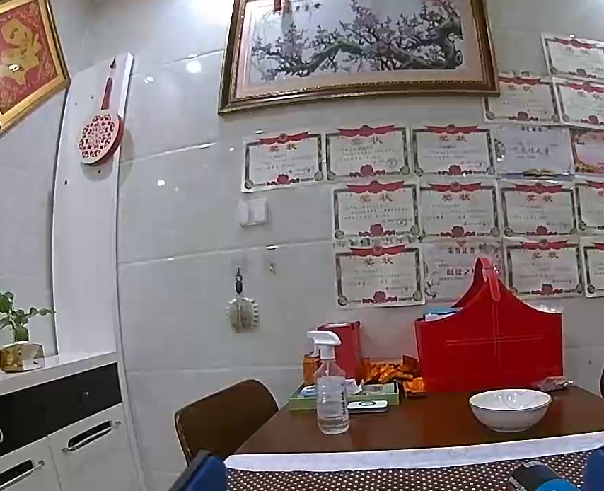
What's the depth to the spot at <583, 347>?
Answer:
In camera coordinates, the spot at <583, 347> has a depth of 1.19 m.
The spot at <314, 197> is how far from the camera?
Answer:
The estimated depth of the spot at <314, 197> from the camera is 1.44 m.
What depth does the camera see the spot at <254, 326> at?
Answer:
From the lens, the spot at <254, 326> is about 1.44 m away.
I need the actual distance from the spot at <314, 197> to the spot at <60, 105>, not the on-screen one.
Answer:
The distance separating the spot at <314, 197> and the spot at <60, 105> is roughly 1.30 m.
distance from camera to the spot at <195, 25>?
Answer:
From the lens, the spot at <195, 25> is about 1.64 m away.
